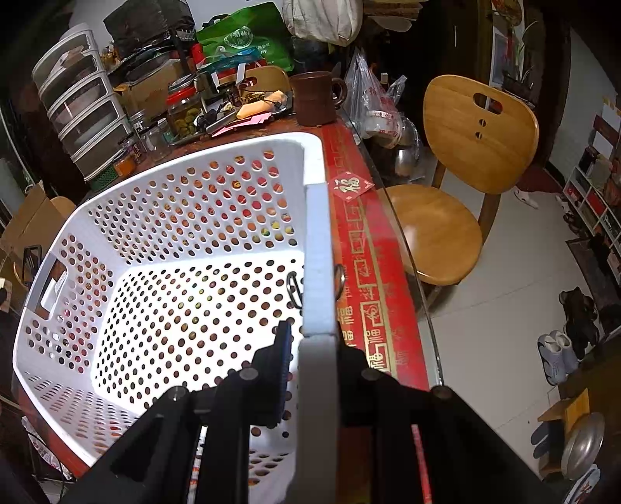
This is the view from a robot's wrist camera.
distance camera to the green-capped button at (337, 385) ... not in this picture
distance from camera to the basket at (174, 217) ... 21.5 centimetres
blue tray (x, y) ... no blue tray in this image
